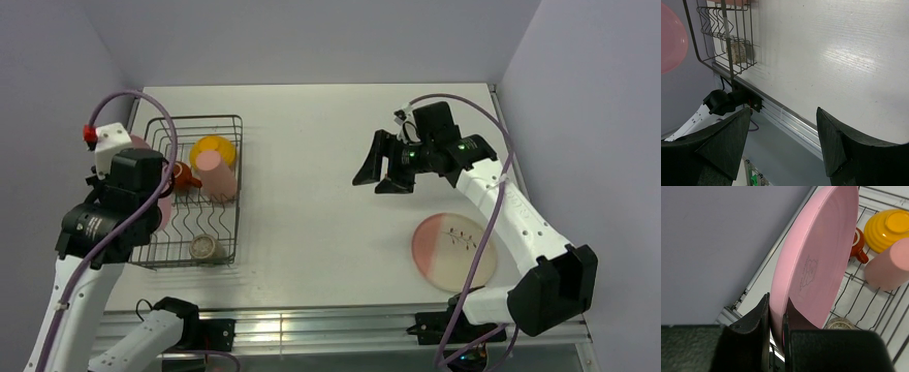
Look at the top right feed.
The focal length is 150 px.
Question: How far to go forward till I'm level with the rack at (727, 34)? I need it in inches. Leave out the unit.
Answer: 10.2

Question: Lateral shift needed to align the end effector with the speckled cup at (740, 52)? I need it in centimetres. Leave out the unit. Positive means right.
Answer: -14.6

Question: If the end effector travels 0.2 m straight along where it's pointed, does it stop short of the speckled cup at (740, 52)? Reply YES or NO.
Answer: YES

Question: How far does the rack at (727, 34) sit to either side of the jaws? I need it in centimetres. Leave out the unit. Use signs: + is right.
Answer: -14.4

